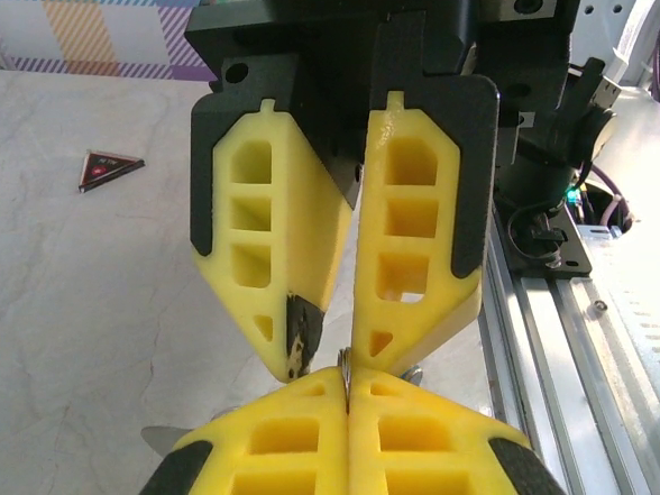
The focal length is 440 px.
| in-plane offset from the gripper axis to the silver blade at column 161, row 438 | 4.5 inches to the left; 6.5 inches down |
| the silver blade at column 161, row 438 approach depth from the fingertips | 4.7 inches |
